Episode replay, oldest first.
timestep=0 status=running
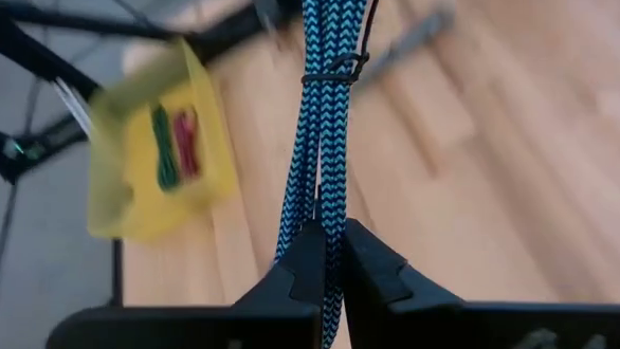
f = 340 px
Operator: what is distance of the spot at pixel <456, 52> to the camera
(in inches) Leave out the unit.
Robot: 15.8
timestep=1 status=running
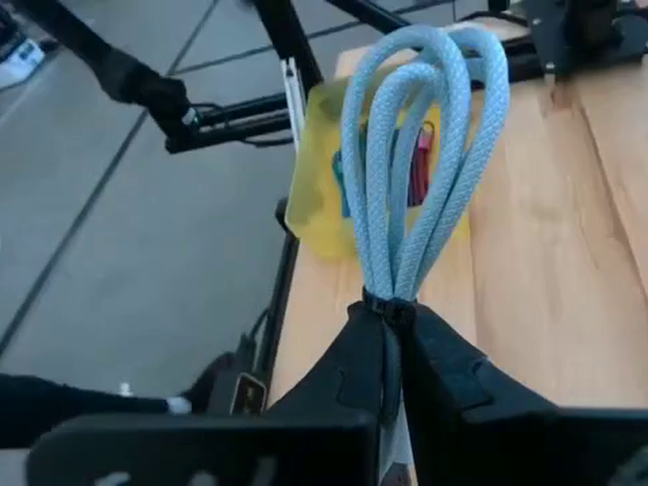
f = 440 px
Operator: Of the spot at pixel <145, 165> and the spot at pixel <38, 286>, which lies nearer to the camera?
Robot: spot at pixel <38, 286>
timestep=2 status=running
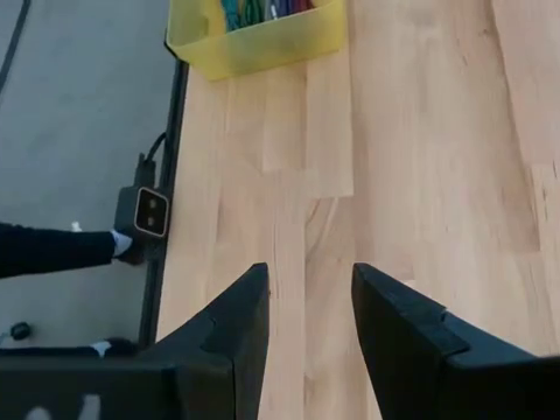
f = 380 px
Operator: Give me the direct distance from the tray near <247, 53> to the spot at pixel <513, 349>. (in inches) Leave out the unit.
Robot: 15.6
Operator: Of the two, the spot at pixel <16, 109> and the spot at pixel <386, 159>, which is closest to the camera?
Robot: spot at pixel <386, 159>
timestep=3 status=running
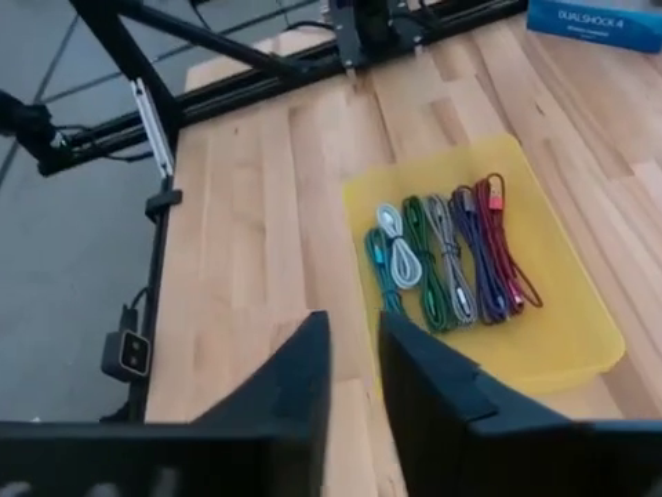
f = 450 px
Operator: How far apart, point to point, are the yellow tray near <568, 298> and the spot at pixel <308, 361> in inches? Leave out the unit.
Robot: 16.6
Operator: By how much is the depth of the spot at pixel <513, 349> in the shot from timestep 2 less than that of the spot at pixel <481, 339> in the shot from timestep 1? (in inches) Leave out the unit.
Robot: 12.5
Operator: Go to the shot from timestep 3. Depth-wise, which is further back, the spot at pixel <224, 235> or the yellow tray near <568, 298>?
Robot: spot at pixel <224, 235>
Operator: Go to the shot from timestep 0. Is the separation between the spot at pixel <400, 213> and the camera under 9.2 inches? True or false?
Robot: False
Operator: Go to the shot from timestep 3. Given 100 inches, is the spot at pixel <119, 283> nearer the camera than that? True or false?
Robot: True
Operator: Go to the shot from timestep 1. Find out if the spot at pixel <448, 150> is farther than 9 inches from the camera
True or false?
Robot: False
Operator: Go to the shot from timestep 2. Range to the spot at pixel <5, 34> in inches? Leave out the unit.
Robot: 86.8
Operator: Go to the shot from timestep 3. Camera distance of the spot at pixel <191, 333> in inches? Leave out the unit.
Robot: 20.7
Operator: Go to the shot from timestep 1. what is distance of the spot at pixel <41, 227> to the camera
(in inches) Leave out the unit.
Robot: 95.7
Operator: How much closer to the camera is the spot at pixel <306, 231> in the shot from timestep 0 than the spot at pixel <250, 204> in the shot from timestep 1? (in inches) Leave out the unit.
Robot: 71.7
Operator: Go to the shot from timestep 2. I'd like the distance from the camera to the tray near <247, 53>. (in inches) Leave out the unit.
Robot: 15.8
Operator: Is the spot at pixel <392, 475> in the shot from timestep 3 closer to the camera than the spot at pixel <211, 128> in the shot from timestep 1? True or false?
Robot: True
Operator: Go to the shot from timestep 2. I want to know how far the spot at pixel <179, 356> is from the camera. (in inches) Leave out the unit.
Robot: 2.3
